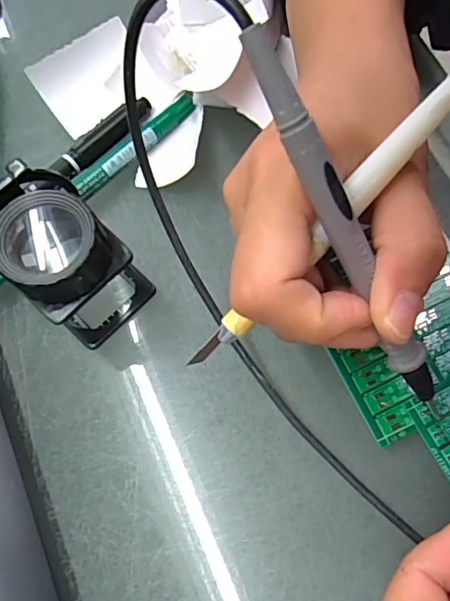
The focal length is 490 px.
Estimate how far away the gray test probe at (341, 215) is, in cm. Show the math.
Edges: (246, 27), (429, 400)
Physical size ≈ 12.3 cm
Apparent size = √((429 - 246)² + (400 - 27)²) = 415 px
Depth = focal length × physical size / apparent size = 490 × 12.3 / 415 = 14.5 cm
